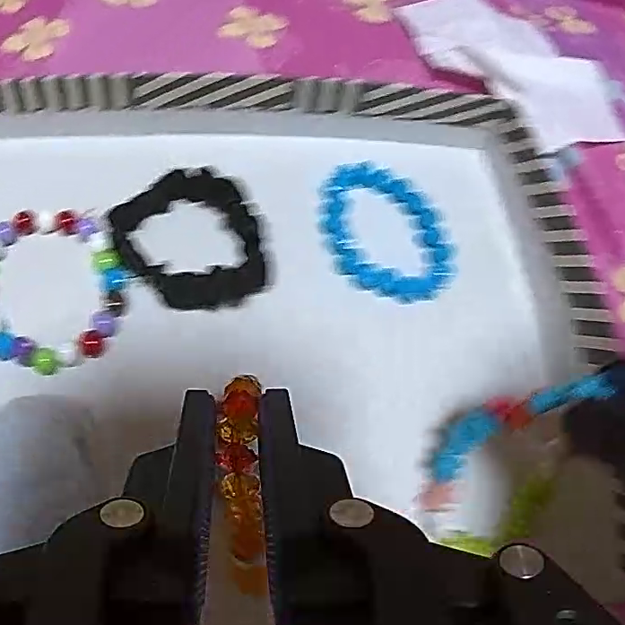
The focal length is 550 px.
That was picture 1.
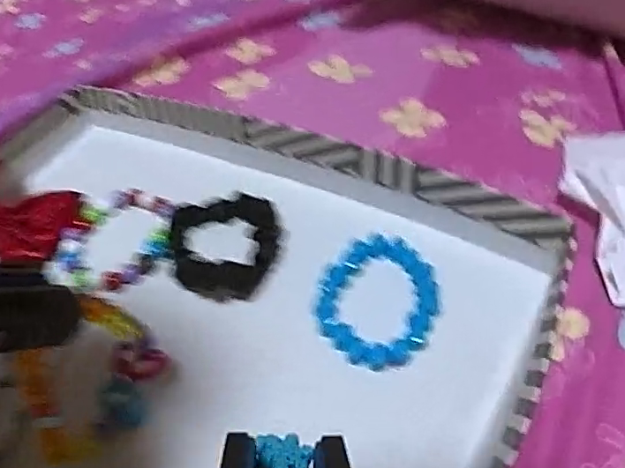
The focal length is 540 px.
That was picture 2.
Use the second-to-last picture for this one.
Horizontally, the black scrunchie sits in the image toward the left.
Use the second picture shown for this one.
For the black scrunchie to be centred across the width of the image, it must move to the right.
